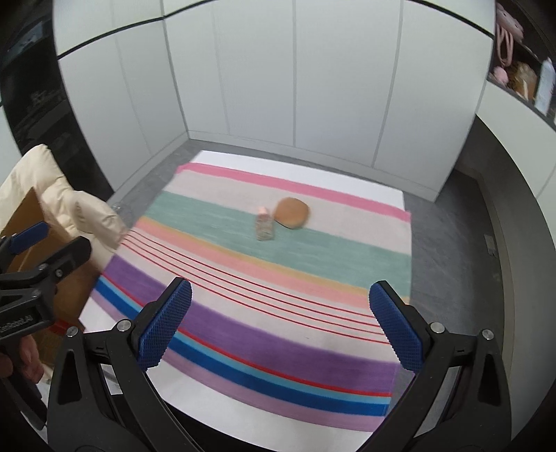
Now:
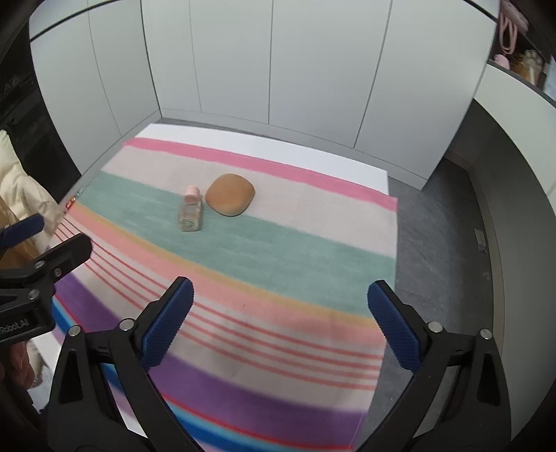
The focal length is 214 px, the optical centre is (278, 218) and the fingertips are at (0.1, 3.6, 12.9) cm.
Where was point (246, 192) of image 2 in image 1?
[305, 211]
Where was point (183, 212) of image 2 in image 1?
[259, 226]
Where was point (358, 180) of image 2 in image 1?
[381, 200]
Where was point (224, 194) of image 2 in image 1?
[288, 212]
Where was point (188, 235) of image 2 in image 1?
[263, 243]
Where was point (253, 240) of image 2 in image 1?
[313, 245]
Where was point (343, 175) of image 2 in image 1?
[371, 196]
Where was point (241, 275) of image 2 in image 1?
[308, 270]
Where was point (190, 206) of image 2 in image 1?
[265, 222]
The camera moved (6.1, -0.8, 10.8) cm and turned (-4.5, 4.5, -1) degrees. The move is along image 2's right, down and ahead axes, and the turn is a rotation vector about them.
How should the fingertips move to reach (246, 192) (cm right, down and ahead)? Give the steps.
In image 1: (305, 211)
Lens distortion: small
Corrected for the turn = (305, 211) rotated by (4.5, -4.5, 1) degrees = (288, 195)
Parallax in x = 288 - 246 = 42 px
Pixels from centre = 288 - 278 = 10 px
Depth = (focal length * move right - pixels from centre * move ahead) / parallax = (214 * 6.1 - 10 * 10.8) / 42 = (1305.4 - 108) / 42 = 1197.4 / 42 = 28.5 cm
Right of the camera = (x - centre x) * depth / focal length = (246 - 278) * 28.5 / 214 = -4.3 cm
Down from the camera = (y - centre y) * depth / focal length = (192 - 218) * 28.5 / 214 = -3.5 cm
Offset = (right, down, depth) - fingertips = (-4.3, -3.5, 28.5) - (0.1, 3.6, 12.9) = (-4.4, -7.1, 15.6) cm
If I closed now, would that point be between the fingertips? no
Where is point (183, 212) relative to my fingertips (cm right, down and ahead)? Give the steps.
In image 1: (259, 226)
Lens distortion: too large to triangulate
Estimated depth: about 25.7 cm
Right of the camera: about -12.3 cm
Down from the camera: about -0.7 cm
Offset = (right, down, depth) - fingertips = (-12.3, -0.7, 25.7) - (0.1, 3.6, 12.9) = (-12.4, -4.3, 12.8) cm
If I closed now, would that point be between the fingertips? no
